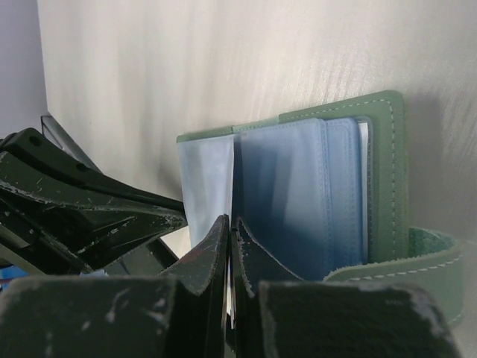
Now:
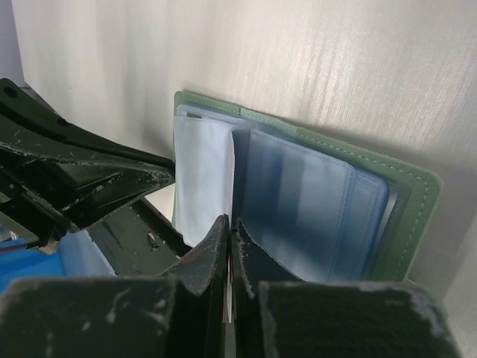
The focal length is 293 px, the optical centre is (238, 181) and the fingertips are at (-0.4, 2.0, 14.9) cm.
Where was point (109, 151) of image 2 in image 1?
[125, 196]
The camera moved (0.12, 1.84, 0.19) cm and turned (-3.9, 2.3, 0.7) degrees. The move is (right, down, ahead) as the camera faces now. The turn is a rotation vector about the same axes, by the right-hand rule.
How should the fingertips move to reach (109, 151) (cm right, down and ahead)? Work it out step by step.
Match in image 1: (125, 196)
Lens distortion: small
Without the rotation = (125, 196) rotated by (3.9, -2.3, -0.7) degrees = (112, 178)
Parallax in y = 178 - 151 = 27 px
Pixels from centre = 178 - 181 = -3 px
Depth = (focal length * move down - pixels from centre * move ahead) / parallax = (293 * 1.84 - (-3) * 0.19) / 27 = (539.12 - (-0.57)) / 27 = 539.69 / 27 = 20.0 cm
Right of the camera = (x - centre x) * depth / focal length = (109 - 238) * 20.0 / 293 = -8.8 cm
Down from the camera = (y - centre y) * depth / focal length = (151 - 181) * 20.0 / 293 = -2.0 cm
From the fingertips = (right, down, depth) - fingertips = (-8.8, -2.0, 20.0) - (-0.4, 2.0, 14.9) = (-8.4, -4.0, 5.1) cm
Is that point where the fingertips would close? no
